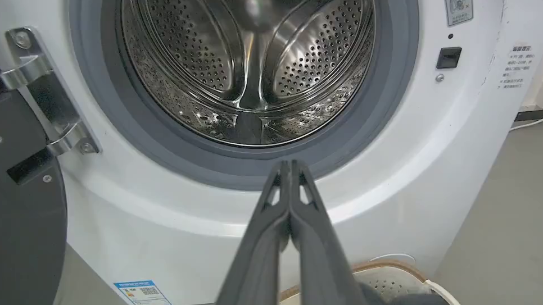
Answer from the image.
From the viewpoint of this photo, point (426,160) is 34cm away.
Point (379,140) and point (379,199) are 9cm apart.
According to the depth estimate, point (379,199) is 38cm from the camera.
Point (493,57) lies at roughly 25cm from the camera.
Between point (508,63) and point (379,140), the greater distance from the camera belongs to point (379,140).
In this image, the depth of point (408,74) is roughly 29cm.
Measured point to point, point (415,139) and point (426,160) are 3cm apart.
